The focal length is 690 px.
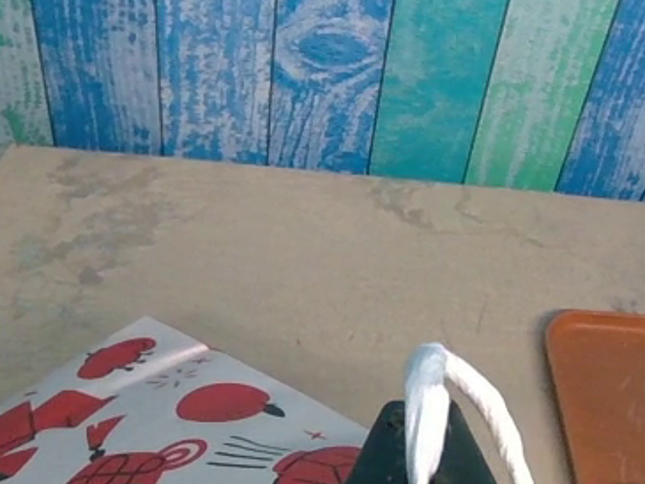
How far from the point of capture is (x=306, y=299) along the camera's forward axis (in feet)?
1.709

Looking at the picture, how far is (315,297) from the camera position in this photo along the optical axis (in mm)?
521

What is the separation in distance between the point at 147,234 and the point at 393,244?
19.4 cm

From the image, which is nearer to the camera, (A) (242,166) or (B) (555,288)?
(B) (555,288)

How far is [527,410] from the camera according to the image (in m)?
0.459

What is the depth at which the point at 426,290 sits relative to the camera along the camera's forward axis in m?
0.536

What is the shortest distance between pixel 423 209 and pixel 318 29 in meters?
0.179

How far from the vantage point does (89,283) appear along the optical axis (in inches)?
20.40

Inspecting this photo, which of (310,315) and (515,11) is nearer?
(310,315)

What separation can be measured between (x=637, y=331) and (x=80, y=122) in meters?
0.504

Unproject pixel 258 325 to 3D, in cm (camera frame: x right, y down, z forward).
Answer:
(-4.3, 5.8, 49.9)

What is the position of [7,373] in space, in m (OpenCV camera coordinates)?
(-0.192, 0.080, 0.459)

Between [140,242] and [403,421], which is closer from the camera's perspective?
[403,421]

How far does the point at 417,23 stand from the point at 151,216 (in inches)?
10.62

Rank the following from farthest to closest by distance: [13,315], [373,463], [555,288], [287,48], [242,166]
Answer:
[242,166], [287,48], [555,288], [13,315], [373,463]

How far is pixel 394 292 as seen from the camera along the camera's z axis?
1.745 ft

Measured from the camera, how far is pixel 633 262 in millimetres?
579

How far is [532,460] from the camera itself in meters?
0.432

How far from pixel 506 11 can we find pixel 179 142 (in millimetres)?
314

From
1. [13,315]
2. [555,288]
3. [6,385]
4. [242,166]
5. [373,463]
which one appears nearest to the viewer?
[373,463]

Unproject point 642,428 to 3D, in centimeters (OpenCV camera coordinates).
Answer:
(21.6, 12.7, 45.0)

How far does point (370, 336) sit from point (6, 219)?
29.4 cm

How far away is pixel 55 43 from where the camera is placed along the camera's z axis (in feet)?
1.931
